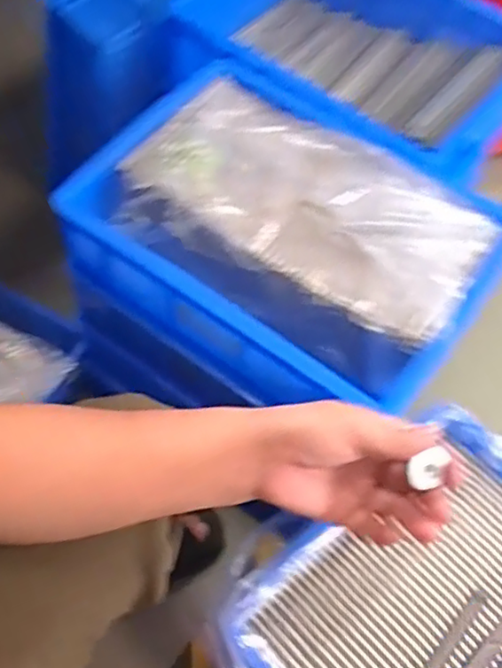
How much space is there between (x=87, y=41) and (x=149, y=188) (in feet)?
0.966

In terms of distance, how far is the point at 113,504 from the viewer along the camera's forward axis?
1.272 ft

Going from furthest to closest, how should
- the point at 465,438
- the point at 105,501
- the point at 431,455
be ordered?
the point at 465,438, the point at 431,455, the point at 105,501

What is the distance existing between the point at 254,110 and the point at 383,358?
32.0 centimetres

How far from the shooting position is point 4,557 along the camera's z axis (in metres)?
0.403

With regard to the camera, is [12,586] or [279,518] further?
[279,518]

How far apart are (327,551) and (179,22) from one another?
707 millimetres

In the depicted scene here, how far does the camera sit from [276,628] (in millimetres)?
656

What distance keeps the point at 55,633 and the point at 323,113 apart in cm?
66.0

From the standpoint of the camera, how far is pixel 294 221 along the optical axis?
67.4 centimetres

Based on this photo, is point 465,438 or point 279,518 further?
point 465,438

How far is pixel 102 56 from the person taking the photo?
865mm

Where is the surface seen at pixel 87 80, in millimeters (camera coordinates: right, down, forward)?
(-232, -348, 900)

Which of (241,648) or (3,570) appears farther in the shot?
(241,648)

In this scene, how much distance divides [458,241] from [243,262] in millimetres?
213

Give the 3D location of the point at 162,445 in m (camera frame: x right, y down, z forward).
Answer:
(-0.057, 0.073, 0.396)

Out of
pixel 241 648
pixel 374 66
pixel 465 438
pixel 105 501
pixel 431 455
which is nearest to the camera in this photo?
pixel 105 501

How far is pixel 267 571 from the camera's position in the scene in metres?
0.667

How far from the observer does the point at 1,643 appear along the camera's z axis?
410mm

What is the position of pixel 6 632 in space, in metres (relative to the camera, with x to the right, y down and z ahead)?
(-0.175, 0.215, 0.411)

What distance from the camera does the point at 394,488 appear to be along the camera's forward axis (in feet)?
1.430

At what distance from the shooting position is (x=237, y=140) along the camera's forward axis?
2.346ft

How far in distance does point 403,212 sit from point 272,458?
0.366 meters
